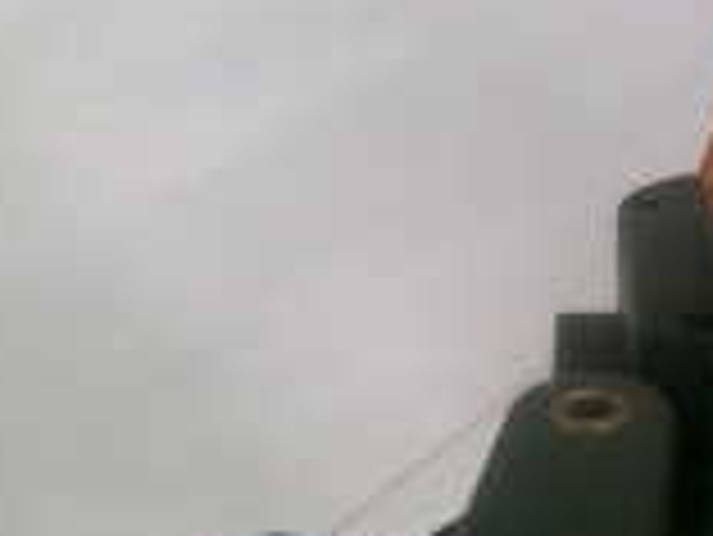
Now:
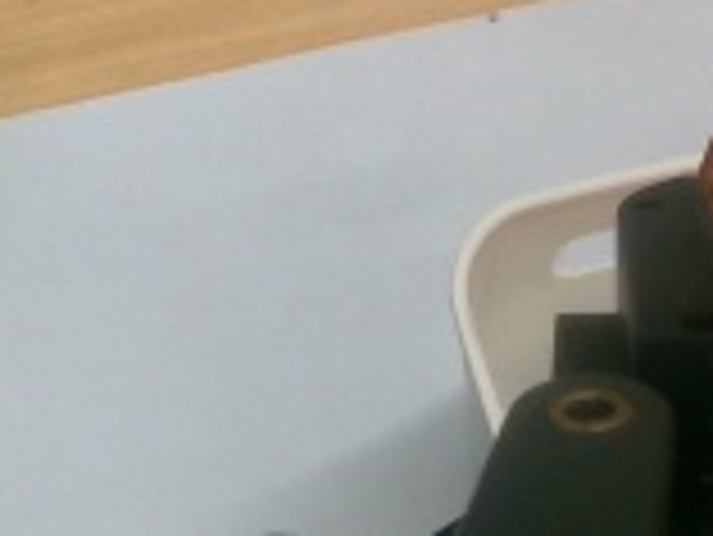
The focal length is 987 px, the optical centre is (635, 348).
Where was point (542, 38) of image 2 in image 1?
out of view
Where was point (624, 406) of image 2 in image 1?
on the gripper
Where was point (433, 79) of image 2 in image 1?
out of view
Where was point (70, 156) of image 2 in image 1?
out of view
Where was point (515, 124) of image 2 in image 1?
out of view
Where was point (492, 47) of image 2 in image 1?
out of view
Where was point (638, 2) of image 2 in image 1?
out of view
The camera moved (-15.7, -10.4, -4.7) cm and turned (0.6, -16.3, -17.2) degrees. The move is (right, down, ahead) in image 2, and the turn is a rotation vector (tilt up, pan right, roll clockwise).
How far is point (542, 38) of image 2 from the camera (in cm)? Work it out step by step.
Match in image 1: out of view, so can't triangulate
Depth by eye ≈ 31.8 cm
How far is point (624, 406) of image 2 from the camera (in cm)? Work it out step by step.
Match in image 1: it moves with the camera, so can't triangulate
Depth by eye ≈ 8.2 cm
